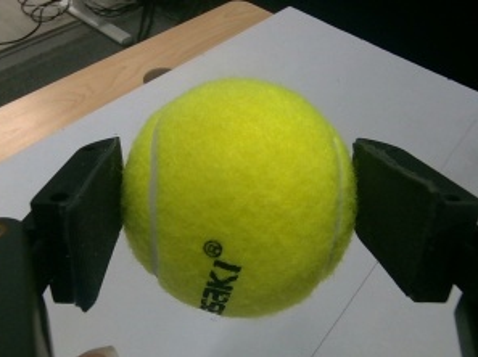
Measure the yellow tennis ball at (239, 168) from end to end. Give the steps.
True size ≈ 6.8 cm
Edge pixels: (239, 77), (239, 315)
Size in the image = 315 - 77 = 238 px
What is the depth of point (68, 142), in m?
0.33
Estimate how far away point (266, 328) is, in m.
0.24
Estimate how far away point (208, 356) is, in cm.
22.3
